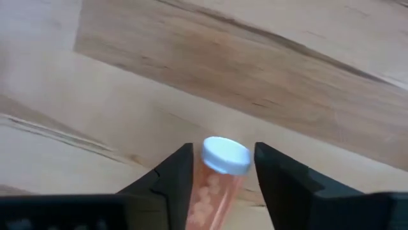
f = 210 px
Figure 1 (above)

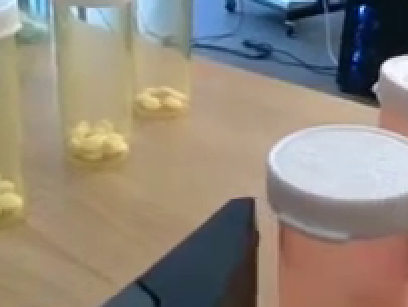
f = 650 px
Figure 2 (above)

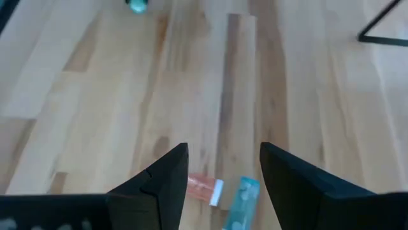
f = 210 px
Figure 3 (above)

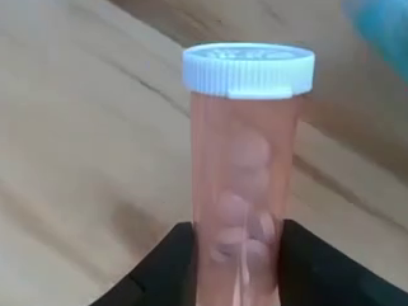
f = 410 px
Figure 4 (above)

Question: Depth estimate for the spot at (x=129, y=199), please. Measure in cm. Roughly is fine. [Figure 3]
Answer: 4 centimeters

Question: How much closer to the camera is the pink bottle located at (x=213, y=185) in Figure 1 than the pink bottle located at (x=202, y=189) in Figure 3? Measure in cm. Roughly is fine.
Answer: 12 centimeters

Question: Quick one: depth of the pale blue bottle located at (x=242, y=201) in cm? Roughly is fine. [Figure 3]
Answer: 21 centimeters

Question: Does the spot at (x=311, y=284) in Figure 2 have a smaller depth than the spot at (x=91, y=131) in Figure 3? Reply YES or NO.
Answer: YES

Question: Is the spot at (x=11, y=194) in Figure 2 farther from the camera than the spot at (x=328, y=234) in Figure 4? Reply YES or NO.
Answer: YES

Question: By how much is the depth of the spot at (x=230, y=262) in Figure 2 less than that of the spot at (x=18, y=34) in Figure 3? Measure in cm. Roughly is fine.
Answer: 20 centimeters

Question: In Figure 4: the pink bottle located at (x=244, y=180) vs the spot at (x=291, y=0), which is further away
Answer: the spot at (x=291, y=0)

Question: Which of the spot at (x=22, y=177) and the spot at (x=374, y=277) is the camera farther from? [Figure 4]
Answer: the spot at (x=22, y=177)

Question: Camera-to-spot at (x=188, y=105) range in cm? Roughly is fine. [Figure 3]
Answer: 26 centimeters

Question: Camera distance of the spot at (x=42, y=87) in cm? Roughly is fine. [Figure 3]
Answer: 26 centimeters

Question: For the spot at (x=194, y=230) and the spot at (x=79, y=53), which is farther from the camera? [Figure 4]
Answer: the spot at (x=79, y=53)

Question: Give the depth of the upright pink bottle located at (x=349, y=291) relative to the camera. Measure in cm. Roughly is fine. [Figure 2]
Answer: 10 centimeters

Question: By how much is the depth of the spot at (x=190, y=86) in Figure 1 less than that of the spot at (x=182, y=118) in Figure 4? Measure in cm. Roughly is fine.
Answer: 2 centimeters

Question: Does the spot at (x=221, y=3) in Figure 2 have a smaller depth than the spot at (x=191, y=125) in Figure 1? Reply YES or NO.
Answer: NO

